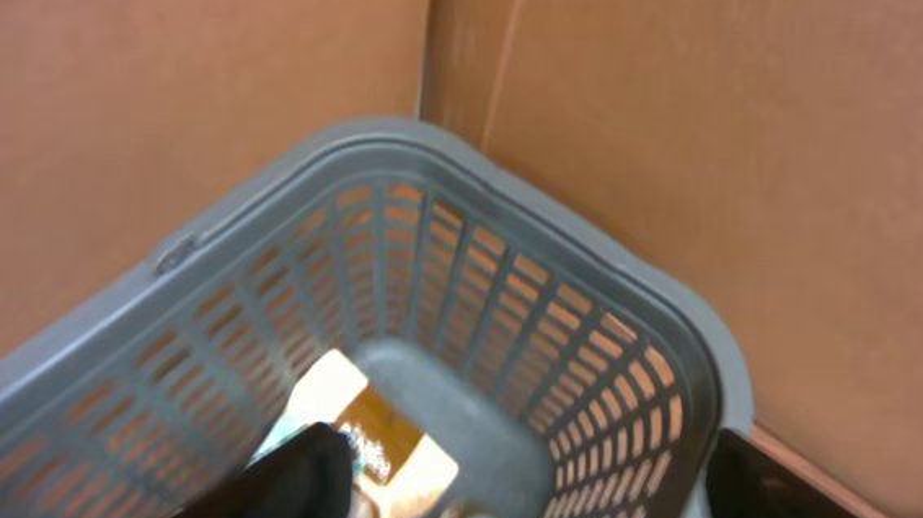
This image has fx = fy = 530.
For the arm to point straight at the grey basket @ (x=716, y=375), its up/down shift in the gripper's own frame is 11.3 centimeters down.
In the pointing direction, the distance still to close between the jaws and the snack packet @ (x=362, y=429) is 26.4 centimeters.
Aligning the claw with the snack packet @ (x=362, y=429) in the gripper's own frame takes 13.4 centimeters to the left and 24.6 centimeters down.
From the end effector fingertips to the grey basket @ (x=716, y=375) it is 22.9 centimeters.
